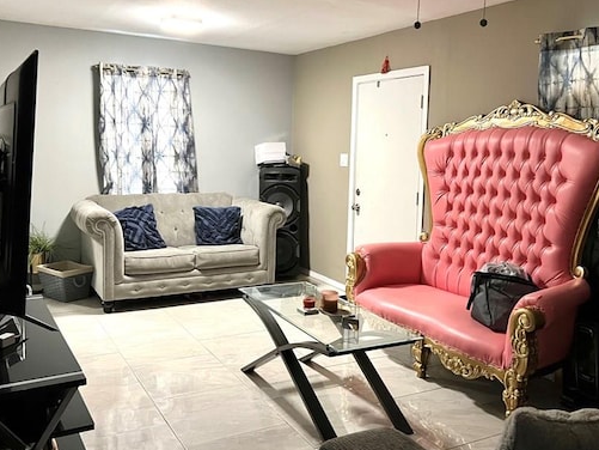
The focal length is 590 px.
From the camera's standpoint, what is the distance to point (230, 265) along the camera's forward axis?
523 centimetres

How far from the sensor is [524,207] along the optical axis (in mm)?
3467

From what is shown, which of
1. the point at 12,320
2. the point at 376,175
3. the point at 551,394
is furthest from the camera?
the point at 376,175

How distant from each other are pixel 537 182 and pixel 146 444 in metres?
2.51

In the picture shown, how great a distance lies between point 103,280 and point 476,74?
10.6 feet

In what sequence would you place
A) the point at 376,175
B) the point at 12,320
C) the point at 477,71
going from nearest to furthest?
the point at 12,320
the point at 477,71
the point at 376,175

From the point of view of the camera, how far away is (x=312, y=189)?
20.2 feet

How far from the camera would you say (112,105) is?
542 cm

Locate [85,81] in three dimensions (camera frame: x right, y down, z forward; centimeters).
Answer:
(-197, -131, 536)

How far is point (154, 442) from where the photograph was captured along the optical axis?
9.03ft

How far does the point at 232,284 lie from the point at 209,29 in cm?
223

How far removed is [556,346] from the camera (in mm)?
2960

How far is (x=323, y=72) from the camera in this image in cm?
588

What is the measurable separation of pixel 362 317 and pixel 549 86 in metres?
1.76

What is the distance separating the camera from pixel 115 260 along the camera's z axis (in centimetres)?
474

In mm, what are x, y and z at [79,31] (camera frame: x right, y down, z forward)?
(-1988, -1745, 5266)

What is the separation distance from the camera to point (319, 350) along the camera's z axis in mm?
2800

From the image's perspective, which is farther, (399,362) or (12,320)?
(399,362)

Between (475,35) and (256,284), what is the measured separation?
2792mm

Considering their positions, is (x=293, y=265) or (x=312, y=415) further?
(x=293, y=265)

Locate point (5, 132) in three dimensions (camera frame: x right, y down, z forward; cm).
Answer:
(-105, -33, 208)

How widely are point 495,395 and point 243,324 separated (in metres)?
1.95

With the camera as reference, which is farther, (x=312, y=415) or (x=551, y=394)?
(x=551, y=394)
